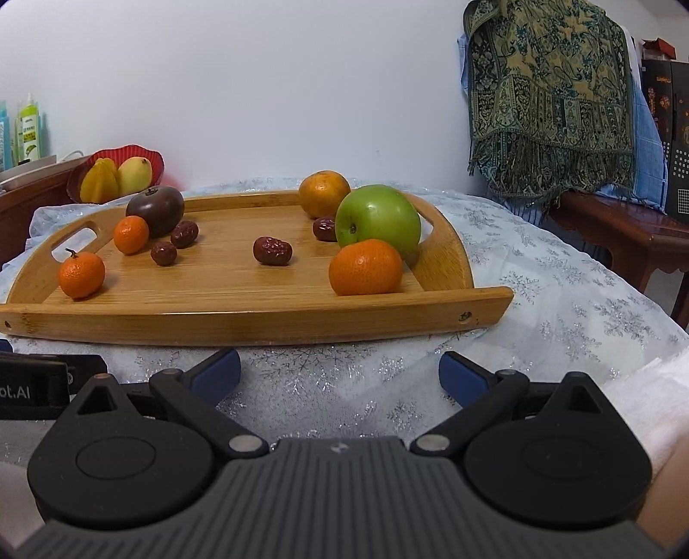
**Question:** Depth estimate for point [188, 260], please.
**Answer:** 9.4 inches

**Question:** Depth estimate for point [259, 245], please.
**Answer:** 8.9 inches

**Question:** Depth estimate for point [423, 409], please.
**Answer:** 5.2 inches

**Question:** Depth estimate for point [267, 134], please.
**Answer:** 25.6 inches

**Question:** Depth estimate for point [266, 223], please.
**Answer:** 12.4 inches

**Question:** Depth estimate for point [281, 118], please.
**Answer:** 25.1 inches

